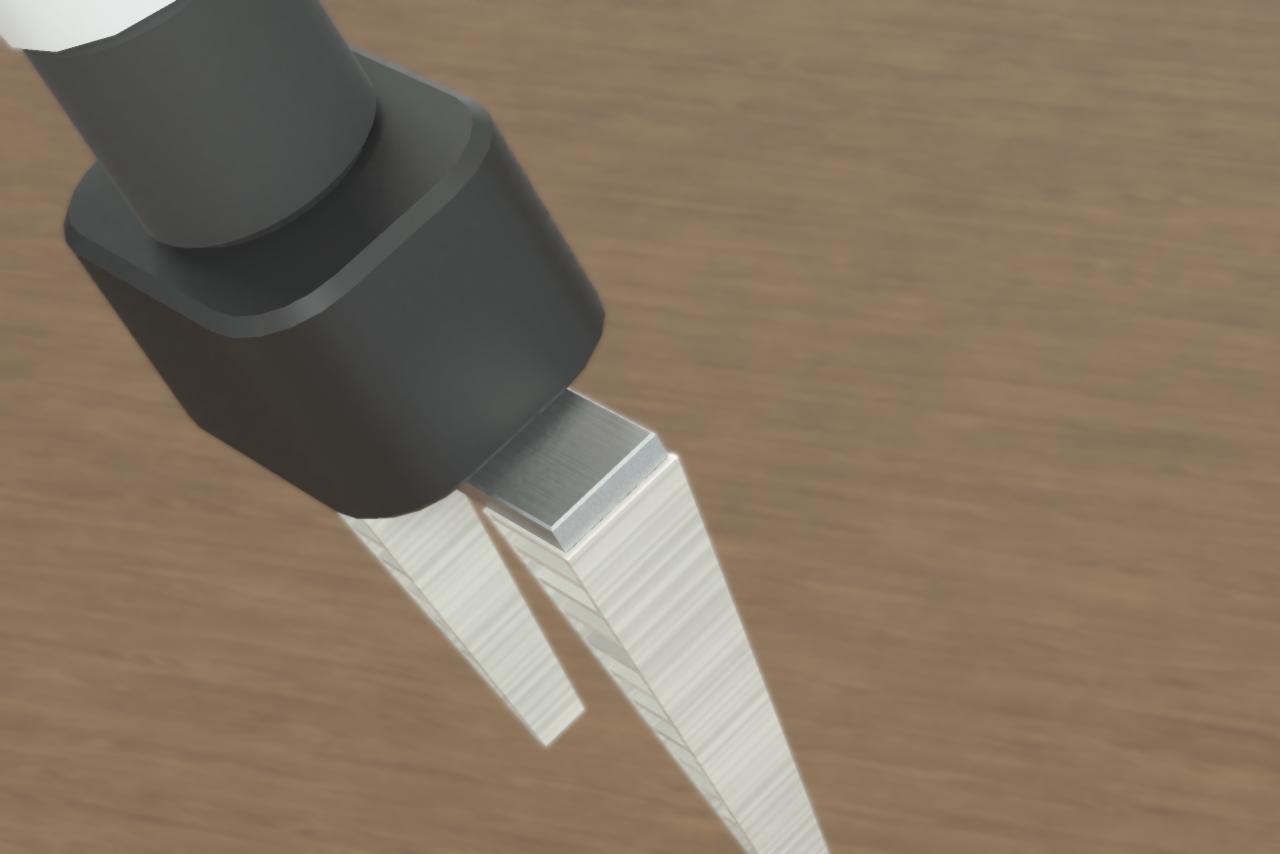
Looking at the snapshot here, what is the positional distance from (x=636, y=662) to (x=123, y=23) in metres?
0.14

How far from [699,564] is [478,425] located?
0.04 meters

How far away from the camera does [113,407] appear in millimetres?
2953

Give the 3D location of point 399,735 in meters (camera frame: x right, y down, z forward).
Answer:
(-0.151, 0.194, 2.574)

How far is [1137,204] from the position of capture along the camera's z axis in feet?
10.05

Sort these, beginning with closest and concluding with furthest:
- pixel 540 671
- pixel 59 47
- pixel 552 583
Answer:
pixel 59 47
pixel 552 583
pixel 540 671

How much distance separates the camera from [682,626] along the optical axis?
68.1 cm

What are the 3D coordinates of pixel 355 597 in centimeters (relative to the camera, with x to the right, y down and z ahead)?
(-18.8, 11.3, 271.2)

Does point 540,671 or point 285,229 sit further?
point 540,671

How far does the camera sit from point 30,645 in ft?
8.86

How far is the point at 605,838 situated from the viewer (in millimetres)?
2463

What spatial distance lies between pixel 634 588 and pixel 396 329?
0.06 metres

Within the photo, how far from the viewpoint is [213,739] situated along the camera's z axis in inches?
101.95

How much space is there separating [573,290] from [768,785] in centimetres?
10.2

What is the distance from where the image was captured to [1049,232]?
304.0cm

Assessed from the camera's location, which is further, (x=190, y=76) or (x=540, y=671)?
(x=540, y=671)

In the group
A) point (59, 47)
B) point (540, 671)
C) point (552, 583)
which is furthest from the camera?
point (540, 671)

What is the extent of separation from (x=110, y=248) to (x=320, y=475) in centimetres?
5.2

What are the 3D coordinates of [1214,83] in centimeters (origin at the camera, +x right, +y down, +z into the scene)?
(45.1, -26.9, 321.6)

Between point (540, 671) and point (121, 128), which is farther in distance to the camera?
point (540, 671)

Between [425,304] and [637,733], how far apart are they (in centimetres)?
191.2

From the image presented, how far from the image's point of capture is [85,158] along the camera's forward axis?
329.2 centimetres

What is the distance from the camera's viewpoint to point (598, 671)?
261.3 cm
